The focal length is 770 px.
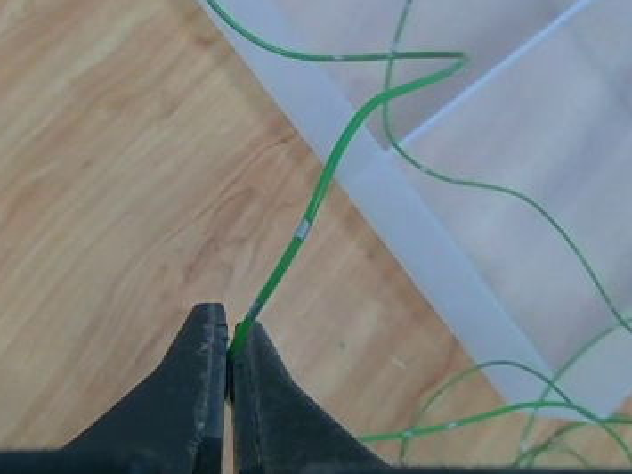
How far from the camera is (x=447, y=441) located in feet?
1.240

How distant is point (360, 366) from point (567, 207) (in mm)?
142

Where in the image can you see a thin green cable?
[332,170]

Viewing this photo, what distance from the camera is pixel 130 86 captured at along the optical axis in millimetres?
358

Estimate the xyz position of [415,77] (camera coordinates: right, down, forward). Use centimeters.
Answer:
(5.0, -8.2, 40.3)

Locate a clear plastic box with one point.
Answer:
[606,138]

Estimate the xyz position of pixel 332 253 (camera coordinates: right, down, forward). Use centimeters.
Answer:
(0.7, 0.8, 37.5)

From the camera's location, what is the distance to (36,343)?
0.327 metres

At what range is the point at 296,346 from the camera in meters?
0.363

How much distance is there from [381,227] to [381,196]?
24mm

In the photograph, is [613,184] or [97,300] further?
[613,184]

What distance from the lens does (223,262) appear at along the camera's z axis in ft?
1.175

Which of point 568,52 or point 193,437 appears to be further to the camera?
point 568,52

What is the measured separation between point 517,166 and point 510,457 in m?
0.147

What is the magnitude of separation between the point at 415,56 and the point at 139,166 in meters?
0.155

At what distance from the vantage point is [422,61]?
1.331 ft

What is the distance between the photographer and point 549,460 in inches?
15.44

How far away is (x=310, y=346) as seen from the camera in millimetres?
365

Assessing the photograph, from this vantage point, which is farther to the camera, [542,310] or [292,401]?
[542,310]
